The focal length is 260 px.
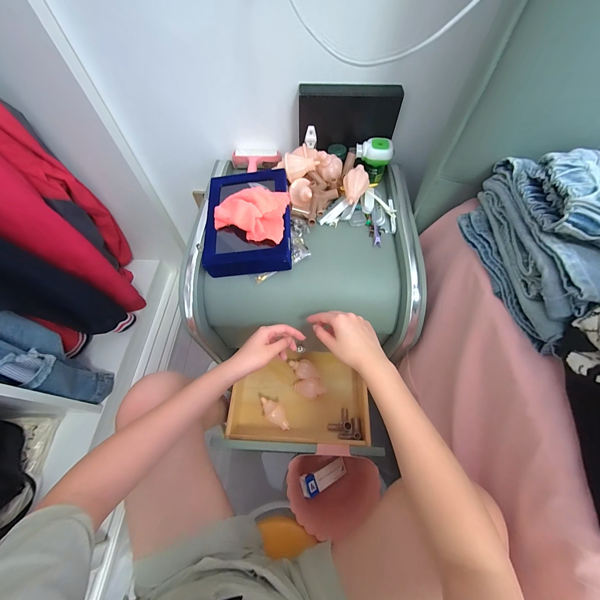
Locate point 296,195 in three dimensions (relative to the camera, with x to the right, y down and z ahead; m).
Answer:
(-0.008, -0.213, 0.535)

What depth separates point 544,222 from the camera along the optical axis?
0.997 ft

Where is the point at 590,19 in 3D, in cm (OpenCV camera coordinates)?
(39.3, -37.9, 35.5)

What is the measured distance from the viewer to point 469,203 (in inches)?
18.21

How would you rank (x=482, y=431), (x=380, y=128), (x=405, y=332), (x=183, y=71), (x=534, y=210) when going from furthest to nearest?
(x=183, y=71) > (x=380, y=128) > (x=405, y=332) > (x=482, y=431) > (x=534, y=210)

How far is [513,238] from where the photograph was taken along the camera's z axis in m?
0.35

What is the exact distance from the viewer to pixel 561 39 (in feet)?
1.24

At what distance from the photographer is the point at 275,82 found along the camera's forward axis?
0.54m

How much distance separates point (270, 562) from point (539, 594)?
382 mm

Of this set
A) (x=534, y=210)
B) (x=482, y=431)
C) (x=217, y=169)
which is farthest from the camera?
(x=217, y=169)

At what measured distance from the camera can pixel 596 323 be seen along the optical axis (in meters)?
0.27

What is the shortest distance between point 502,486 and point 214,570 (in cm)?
42.5

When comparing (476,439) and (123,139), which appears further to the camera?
(123,139)

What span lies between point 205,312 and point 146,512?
1.076ft

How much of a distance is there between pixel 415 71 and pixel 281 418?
792 millimetres

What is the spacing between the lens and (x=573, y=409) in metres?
0.28

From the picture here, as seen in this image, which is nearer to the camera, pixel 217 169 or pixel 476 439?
pixel 476 439

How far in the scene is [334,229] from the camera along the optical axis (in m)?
0.55

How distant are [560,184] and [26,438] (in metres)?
1.15

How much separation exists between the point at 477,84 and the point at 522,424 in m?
0.44

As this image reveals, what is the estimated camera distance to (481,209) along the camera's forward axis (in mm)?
426

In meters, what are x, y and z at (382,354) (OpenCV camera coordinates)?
(0.113, 0.075, 0.360)

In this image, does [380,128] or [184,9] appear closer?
[380,128]
